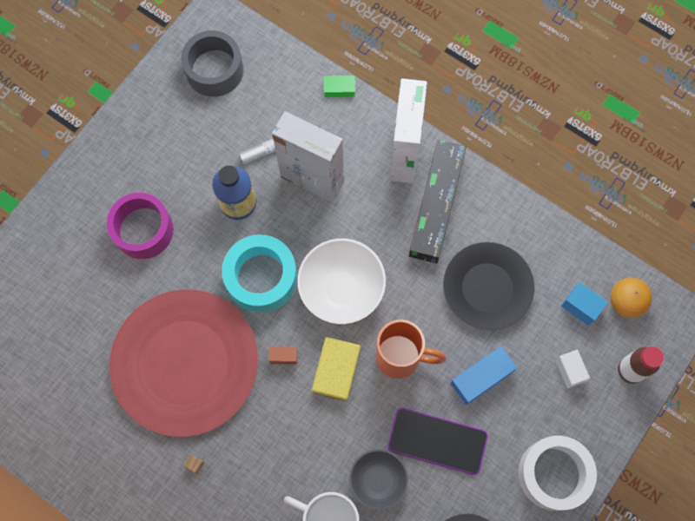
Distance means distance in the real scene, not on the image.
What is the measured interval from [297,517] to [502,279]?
19.10 inches

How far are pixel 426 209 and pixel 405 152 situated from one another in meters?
0.115

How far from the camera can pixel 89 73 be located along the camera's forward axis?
2303 millimetres

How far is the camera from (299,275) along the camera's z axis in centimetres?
148.3

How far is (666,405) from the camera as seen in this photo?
207.4 centimetres

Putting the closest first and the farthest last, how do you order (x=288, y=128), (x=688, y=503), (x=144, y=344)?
(x=288, y=128)
(x=144, y=344)
(x=688, y=503)

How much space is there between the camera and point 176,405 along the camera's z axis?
147.5 cm

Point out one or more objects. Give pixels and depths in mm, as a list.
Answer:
- sponge [336, 369]: 1465 mm
- plate [183, 362]: 1494 mm

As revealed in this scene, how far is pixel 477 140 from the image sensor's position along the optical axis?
224.7 centimetres

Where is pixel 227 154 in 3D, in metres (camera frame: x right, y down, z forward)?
(-0.199, -0.176, 1.593)

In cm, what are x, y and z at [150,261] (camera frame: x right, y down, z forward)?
(-31.5, 0.2, 154.3)

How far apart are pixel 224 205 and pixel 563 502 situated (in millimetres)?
674

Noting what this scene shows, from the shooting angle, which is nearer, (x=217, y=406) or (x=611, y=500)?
(x=217, y=406)

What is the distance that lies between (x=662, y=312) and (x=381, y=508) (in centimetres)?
53.7

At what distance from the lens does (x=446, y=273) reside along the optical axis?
4.974 ft

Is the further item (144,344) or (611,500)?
(611,500)

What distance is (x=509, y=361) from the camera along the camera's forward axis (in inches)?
57.50

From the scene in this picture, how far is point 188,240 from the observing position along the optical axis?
155.3cm
